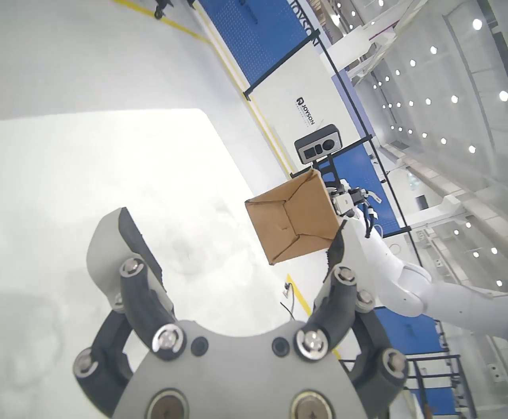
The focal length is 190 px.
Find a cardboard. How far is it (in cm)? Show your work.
Pixel: (295, 220)
Edges: (257, 234), (331, 203)
Span in the image = sqrt((331 - 257)**2 + (234 - 203)**2) = 80 px
Real span ~ 8.4 cm
Depth = focal length * real span / span in the image = 190 * 8.4 / 80 = 19.9 cm
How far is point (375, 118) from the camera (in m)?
6.110
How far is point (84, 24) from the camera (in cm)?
103.7
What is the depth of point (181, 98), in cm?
157.2
